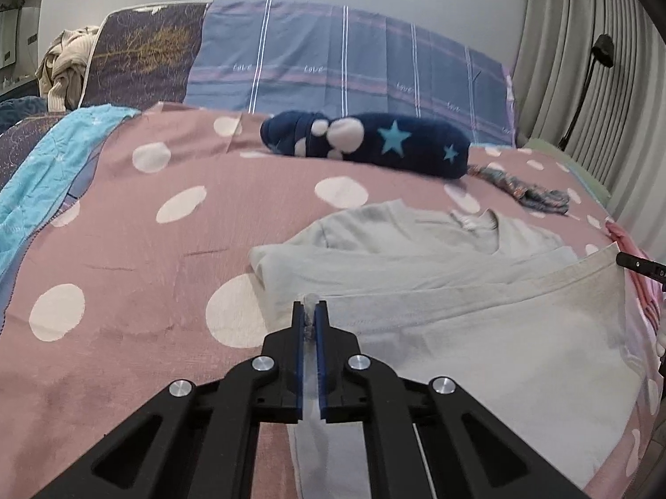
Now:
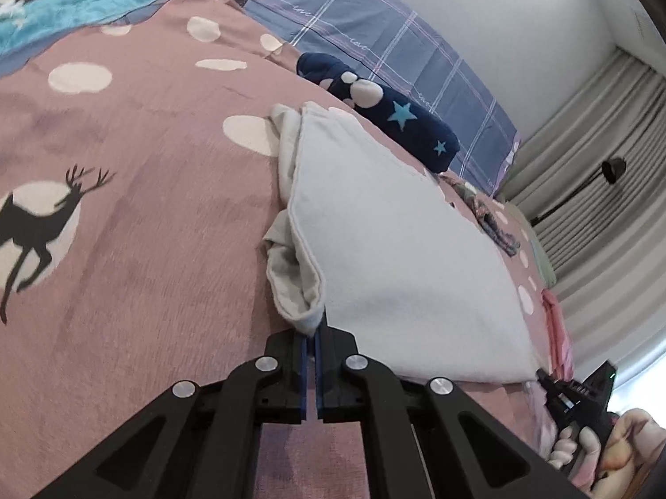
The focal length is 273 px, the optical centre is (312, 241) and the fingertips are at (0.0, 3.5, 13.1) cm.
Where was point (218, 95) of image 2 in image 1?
[187, 270]
